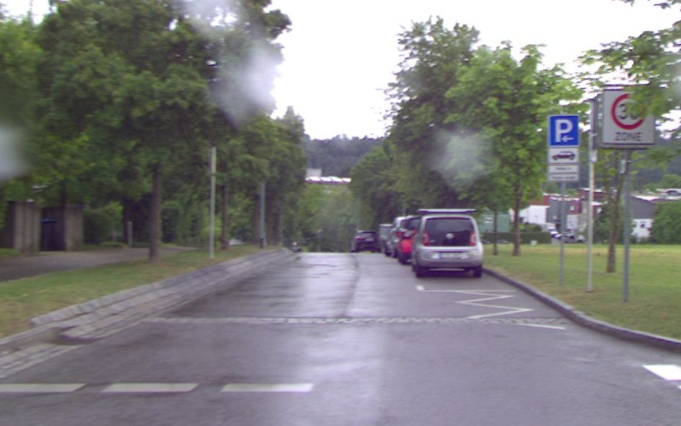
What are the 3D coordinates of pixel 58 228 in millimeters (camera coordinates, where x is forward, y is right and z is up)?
(28234, -9776, -528)

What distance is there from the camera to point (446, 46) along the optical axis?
3435cm

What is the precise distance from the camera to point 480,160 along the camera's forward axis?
3044 cm

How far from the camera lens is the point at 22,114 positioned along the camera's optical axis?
18955mm

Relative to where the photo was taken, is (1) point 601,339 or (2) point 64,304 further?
(2) point 64,304

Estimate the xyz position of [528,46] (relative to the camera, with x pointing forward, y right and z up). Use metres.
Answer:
(25.99, 6.23, 5.30)

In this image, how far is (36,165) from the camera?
20.4 m

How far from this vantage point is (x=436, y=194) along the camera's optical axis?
41436 mm

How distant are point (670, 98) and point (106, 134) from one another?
10.6m

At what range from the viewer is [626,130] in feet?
38.6

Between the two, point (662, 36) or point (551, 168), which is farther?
point (551, 168)

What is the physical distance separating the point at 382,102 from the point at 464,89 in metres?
9.03

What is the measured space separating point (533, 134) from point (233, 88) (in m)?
11.9

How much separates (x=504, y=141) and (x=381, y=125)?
1282 cm

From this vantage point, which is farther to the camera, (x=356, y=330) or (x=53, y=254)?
(x=53, y=254)

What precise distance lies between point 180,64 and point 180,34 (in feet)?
1.97

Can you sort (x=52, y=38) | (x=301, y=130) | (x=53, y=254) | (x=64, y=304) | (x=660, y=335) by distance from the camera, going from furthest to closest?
(x=301, y=130), (x=53, y=254), (x=52, y=38), (x=64, y=304), (x=660, y=335)

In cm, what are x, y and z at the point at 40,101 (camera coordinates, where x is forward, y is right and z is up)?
(1513, -558, 201)

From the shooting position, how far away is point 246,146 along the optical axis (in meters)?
24.8

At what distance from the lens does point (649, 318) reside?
9685 millimetres

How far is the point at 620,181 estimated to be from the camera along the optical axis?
57.9ft

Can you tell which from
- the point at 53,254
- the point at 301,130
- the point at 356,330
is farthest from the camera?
the point at 301,130

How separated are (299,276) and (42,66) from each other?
6.85 meters
